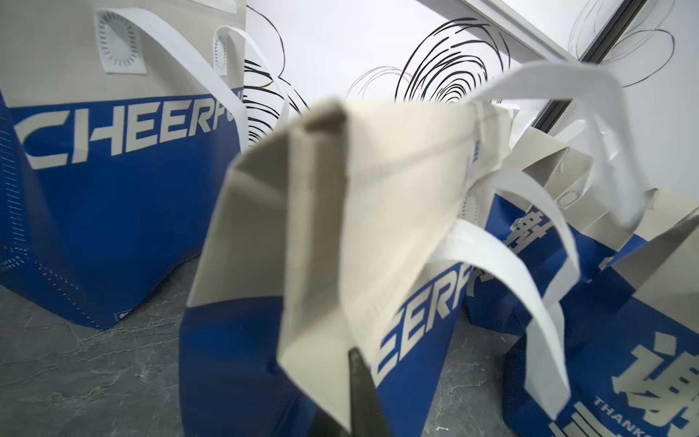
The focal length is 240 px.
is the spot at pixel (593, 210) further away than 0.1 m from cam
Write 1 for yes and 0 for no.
1

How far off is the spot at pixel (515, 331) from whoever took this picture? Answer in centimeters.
40.4

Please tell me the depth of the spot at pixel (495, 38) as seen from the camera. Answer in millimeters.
548

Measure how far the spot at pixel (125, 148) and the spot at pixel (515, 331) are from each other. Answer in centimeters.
53.7

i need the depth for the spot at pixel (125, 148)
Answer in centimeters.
16.3

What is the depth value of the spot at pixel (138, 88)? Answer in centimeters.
16.0

